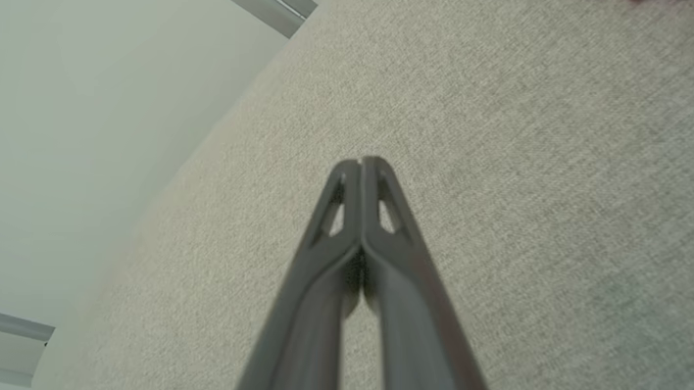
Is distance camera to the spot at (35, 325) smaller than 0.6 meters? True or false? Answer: False.
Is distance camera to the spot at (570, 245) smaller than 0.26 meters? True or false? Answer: True.
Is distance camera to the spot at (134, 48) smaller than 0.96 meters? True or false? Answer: True.
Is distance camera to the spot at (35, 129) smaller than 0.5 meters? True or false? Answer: False.
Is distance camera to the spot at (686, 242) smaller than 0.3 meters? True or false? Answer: True.
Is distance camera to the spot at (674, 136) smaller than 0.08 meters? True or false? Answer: False.
